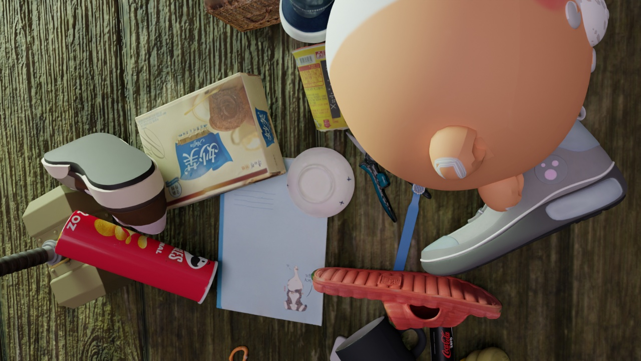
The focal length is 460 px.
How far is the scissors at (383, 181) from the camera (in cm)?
64.5
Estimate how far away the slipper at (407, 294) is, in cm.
61.3
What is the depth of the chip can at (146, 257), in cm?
69.5
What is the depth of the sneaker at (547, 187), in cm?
58.0
